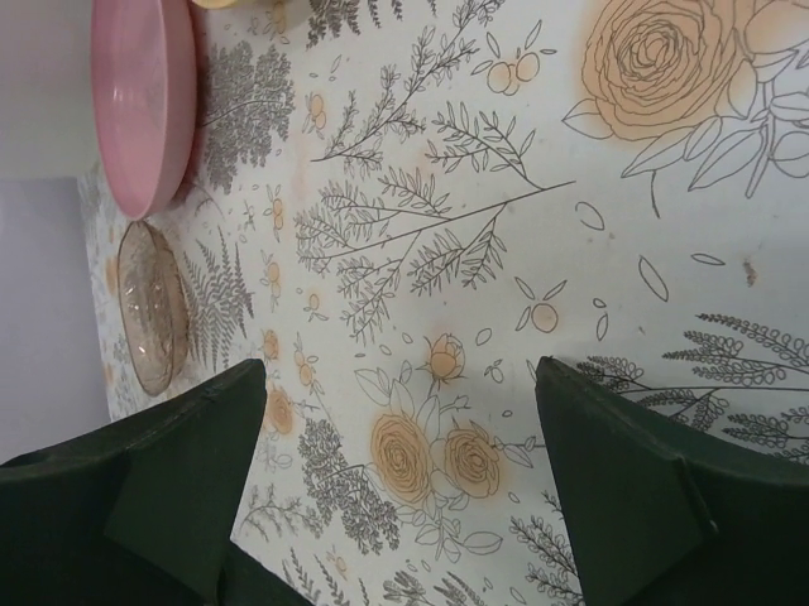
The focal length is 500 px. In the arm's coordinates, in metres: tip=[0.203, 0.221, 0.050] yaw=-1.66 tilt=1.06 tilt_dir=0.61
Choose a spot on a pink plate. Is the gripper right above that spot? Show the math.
Pink plate: at (144, 59)
Where the gripper would land: (483, 353)
Gap right in the picture ~ -0.347 m
Gap up in the picture ~ 0.183 m
Picture right, in the arm's axes = (cos(yaw), sin(yaw)) = (cos(-1.66), sin(-1.66)) = (-0.089, -0.996)
Picture up, in the arm's axes = (-sin(yaw), cos(yaw)) = (0.996, -0.089)
Move = gap right * picture right + gap up * picture up = -0.347 * (-0.089, -0.996) + 0.183 * (0.996, -0.089) = (0.213, 0.329) m
Target = tip + move = (0.203, 0.221) + (0.213, 0.329) = (0.416, 0.550) m
Distance to move = sqrt(0.213**2 + 0.329**2) = 0.392 m
Lined up (within 0.02 m)? 0.392 >= 0.02, so no
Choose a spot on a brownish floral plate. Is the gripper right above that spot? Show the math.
Brownish floral plate: at (149, 293)
Where the gripper would land: (483, 353)
Gap right in the picture ~ -0.375 m
Gap up in the picture ~ -0.010 m (measured parallel to the ground, though from here the point appears above the landing spot)
Picture right, in the arm's axes = (cos(yaw), sin(yaw)) = (cos(-1.66), sin(-1.66)) = (-0.089, -0.996)
Picture up, in the arm's axes = (-sin(yaw), cos(yaw)) = (0.996, -0.089)
Move = gap right * picture right + gap up * picture up = -0.375 * (-0.089, -0.996) + (-0.010) * (0.996, -0.089) = (0.023, 0.374) m
Target = tip + move = (0.203, 0.221) + (0.023, 0.374) = (0.226, 0.595) m
Distance to move = sqrt(0.023**2 + 0.374**2) = 0.375 m
Lined up (within 0.02 m)? 0.375 >= 0.02, so no
